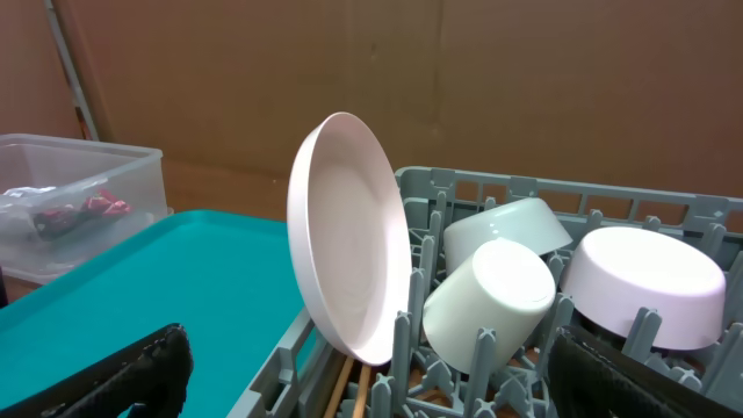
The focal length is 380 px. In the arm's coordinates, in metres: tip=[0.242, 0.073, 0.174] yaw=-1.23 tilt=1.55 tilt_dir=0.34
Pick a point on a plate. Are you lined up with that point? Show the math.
Plate: pixel (350, 242)
Where the gripper would land if it went straight down: below the picture
Offset right in the picture: about -0.014 m
Offset up in the picture: about 0.190 m
Picture right, in the arm's axes = (cos(yaw), sin(yaw)) = (cos(-1.23), sin(-1.23)) = (0.334, -0.942)
Picture up, in the arm's axes = (-sin(yaw), cos(yaw)) = (0.942, 0.334)
Move = offset right * picture right + offset up * picture up = -0.014 * (0.334, -0.942) + 0.190 * (0.942, 0.334) = (0.174, 0.077) m
Target = tip + move = (0.242, 0.073) + (0.174, 0.077) = (0.416, 0.150) m
Distance to move = sqrt(0.174^2 + 0.077^2) = 0.190 m
Lined up (within 0.02 m)? 0.190 >= 0.02, so no
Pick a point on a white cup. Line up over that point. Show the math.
White cup: pixel (496, 294)
Where the gripper would land if it went straight down: below the picture
Offset right in the picture: about 0.078 m
Offset up in the picture: about 0.113 m
Picture right, in the arm's axes = (cos(yaw), sin(yaw)) = (cos(-1.23), sin(-1.23)) = (0.334, -0.942)
Picture up, in the arm's axes = (-sin(yaw), cos(yaw)) = (0.942, 0.334)
Move = offset right * picture right + offset up * picture up = 0.078 * (0.334, -0.942) + 0.113 * (0.942, 0.334) = (0.132, -0.036) m
Target = tip + move = (0.242, 0.073) + (0.132, -0.036) = (0.374, 0.037) m
Distance to move = sqrt(0.132^2 + (-0.036)^2) = 0.137 m
Lined up before moving (within 0.02 m)? 0.137 >= 0.02, so no
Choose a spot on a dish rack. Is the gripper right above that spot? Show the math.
Dish rack: pixel (287, 393)
Where the gripper would land if it went straight down: below the picture
Offset right in the picture: about -0.043 m
Offset up in the picture: about 0.069 m
Picture right, in the arm's axes = (cos(yaw), sin(yaw)) = (cos(-1.23), sin(-1.23)) = (0.334, -0.942)
Picture up, in the arm's axes = (-sin(yaw), cos(yaw)) = (0.942, 0.334)
Move = offset right * picture right + offset up * picture up = -0.043 * (0.334, -0.942) + 0.069 * (0.942, 0.334) = (0.051, 0.064) m
Target = tip + move = (0.242, 0.073) + (0.051, 0.064) = (0.293, 0.137) m
Distance to move = sqrt(0.051^2 + 0.064^2) = 0.082 m
Lined up (within 0.02 m)? 0.082 >= 0.02, so no
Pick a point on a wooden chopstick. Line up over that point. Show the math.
Wooden chopstick: pixel (341, 382)
Where the gripper would land if it went straight down: below the picture
Offset right in the picture: about -0.018 m
Offset up in the picture: about 0.117 m
Picture right, in the arm's axes = (cos(yaw), sin(yaw)) = (cos(-1.23), sin(-1.23)) = (0.334, -0.942)
Picture up, in the arm's axes = (-sin(yaw), cos(yaw)) = (0.942, 0.334)
Move = offset right * picture right + offset up * picture up = -0.018 * (0.334, -0.942) + 0.117 * (0.942, 0.334) = (0.104, 0.056) m
Target = tip + move = (0.242, 0.073) + (0.104, 0.056) = (0.346, 0.129) m
Distance to move = sqrt(0.104^2 + 0.056^2) = 0.118 m
Lined up before moving (within 0.02 m)? 0.118 >= 0.02, so no
